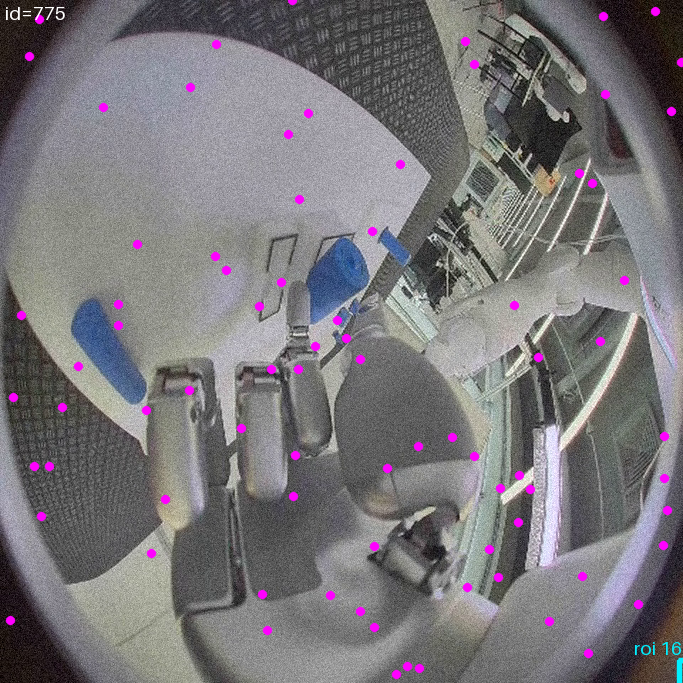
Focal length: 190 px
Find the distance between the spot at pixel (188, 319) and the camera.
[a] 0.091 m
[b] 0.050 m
[a]
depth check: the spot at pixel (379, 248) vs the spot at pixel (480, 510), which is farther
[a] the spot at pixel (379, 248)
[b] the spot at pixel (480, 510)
[b]
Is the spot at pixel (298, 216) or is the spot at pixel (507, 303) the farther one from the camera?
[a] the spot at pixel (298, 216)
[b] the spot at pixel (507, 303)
[b]
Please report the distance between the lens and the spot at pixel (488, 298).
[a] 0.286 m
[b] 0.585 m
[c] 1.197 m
[a]
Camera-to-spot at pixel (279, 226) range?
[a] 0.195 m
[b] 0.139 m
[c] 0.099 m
[c]
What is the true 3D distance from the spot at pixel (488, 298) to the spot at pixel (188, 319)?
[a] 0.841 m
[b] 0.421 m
[b]
